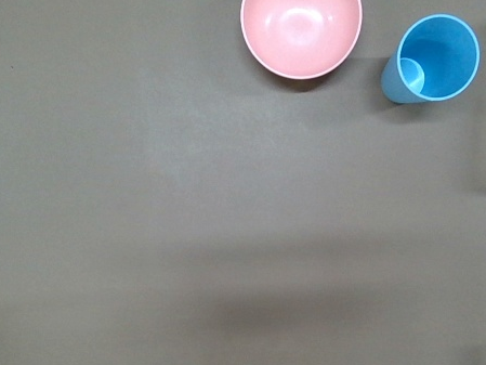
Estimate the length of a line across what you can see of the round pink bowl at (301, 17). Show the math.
True size ≈ 13.5 cm
Edges: (241, 25), (360, 25)
Size in pixels = 360 - 241 = 119 px
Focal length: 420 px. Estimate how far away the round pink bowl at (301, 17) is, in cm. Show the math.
Distance from the camera = focal length * true size / size in pixels = 420 * 13.5 / 119 = 47.6 cm
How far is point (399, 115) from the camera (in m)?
0.532
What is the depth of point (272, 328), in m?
0.571
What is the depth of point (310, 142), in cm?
53.7
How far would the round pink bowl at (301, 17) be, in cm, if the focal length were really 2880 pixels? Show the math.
Distance from the camera = focal length * true size / size in pixels = 2880 * 13.5 / 119 = 326.7 cm
